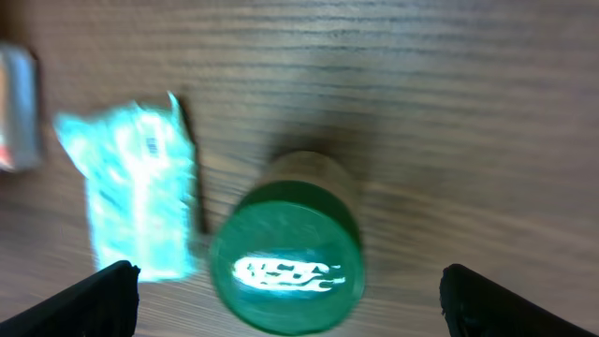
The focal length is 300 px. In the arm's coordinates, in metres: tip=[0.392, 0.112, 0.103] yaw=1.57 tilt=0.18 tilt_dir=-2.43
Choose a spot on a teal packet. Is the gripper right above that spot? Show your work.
Teal packet: pixel (129, 148)
Where the gripper would land: (300, 260)
Error right in the image: about -0.117 m
Error up in the image: about 0.018 m
Image right, in the arm's axes = (cos(yaw), sin(yaw)) = (cos(1.57), sin(1.57)) = (0.001, 1.000)
Image up, in the arm's axes = (-sin(yaw), cos(yaw)) = (-1.000, 0.001)
Move = error right * image right + error up * image up = -0.117 * (0.001, 1.000) + 0.018 * (-1.000, 0.001) = (-0.018, -0.117) m
Goal = tip + move = (0.392, 0.112) + (-0.018, -0.117) = (0.374, -0.005) m
Length of the move = sqrt((-0.018)^2 + (-0.117)^2) = 0.118 m
Lined up (within 0.02 m)? 0.118 >= 0.02, so no
